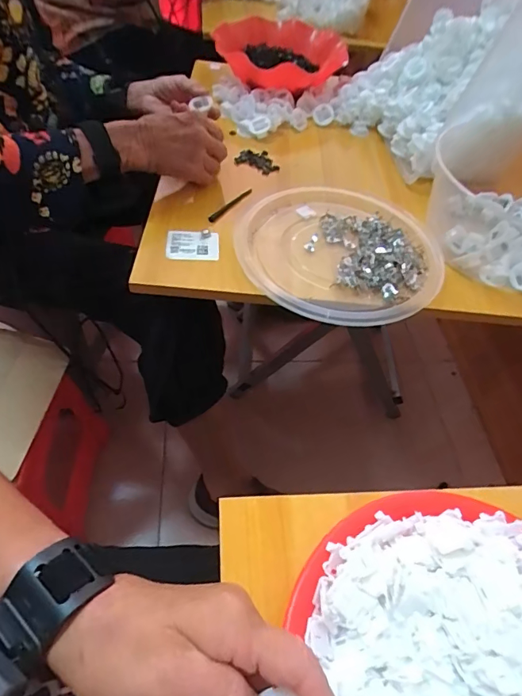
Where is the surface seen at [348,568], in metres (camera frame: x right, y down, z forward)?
(0.057, 0.143, 0.293)

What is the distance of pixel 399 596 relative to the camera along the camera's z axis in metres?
0.286

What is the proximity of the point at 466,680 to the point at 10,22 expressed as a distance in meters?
0.727

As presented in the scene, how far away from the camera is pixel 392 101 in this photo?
701 mm

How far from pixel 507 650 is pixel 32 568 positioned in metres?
0.267

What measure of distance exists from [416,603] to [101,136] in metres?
0.510

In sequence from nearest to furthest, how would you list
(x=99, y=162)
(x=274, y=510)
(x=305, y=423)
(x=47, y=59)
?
1. (x=274, y=510)
2. (x=99, y=162)
3. (x=47, y=59)
4. (x=305, y=423)

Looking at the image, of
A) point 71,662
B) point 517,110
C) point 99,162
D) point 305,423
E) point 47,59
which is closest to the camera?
point 71,662

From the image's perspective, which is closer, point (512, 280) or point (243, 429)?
point (512, 280)

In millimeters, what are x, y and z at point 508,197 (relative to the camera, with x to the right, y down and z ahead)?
(328, -200, 599)

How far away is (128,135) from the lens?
49.7 cm

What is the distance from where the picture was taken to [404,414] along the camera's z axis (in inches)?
41.42

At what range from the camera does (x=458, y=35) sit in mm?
671

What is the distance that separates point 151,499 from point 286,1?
117.8cm

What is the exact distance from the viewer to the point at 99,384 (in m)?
0.746

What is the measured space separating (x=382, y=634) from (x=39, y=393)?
54.0 cm

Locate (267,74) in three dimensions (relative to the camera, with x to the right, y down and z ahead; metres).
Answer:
(0.011, -0.445, 0.734)

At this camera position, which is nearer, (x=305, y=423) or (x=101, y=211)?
(x=101, y=211)

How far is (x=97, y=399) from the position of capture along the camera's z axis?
0.790 meters

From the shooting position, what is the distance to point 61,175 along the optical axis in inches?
18.12

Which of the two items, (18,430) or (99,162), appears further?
(18,430)

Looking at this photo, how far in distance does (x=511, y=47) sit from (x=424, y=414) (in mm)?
735

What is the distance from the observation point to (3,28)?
507 mm
